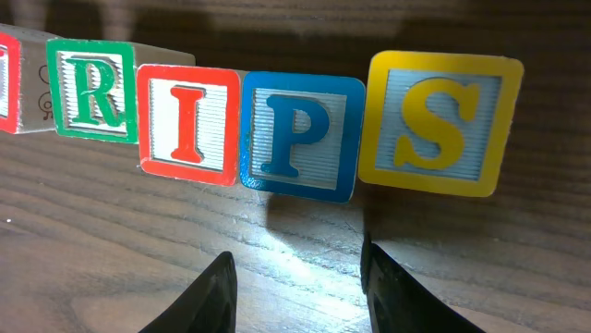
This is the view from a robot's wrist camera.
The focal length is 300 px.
Q1. Pushing the cube located at (93, 65) in a straight line until it touches the block located at (441, 96): which way does the cube located at (93, 65) travel in the camera's view, right or left?
(1) right
(2) left
A1. 1

Q2. If the image were flipped top to bottom before planning, on which side, left or right, would the cube located at (93, 65) appear?
(1) right
(2) left
A2. 2

